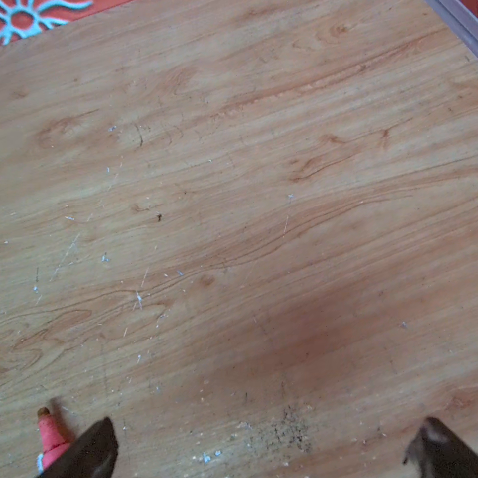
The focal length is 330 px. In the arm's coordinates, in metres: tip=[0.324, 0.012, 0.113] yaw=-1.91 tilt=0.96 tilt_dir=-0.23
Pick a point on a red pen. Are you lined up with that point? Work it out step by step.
Red pen: at (50, 437)
Going straight down, the gripper lands at: (290, 434)
Error right in the image ~ -0.133 m
Error up in the image ~ 0.000 m
Image right, in the arm's axes = (cos(yaw), sin(yaw)) = (cos(-1.91), sin(-1.91)) = (-0.333, -0.943)
Image up, in the arm's axes = (-sin(yaw), cos(yaw)) = (0.943, -0.333)
Move = error right * image right + error up * image up = -0.133 * (-0.333, -0.943) + 0.000 * (0.943, -0.333) = (0.044, 0.125) m
New position = tip + move = (0.324, 0.012) + (0.044, 0.125) = (0.368, 0.137) m
Length of the move = sqrt(0.044**2 + 0.125**2) = 0.133 m
Lined up (within 0.02 m)? 0.133 >= 0.02, so no
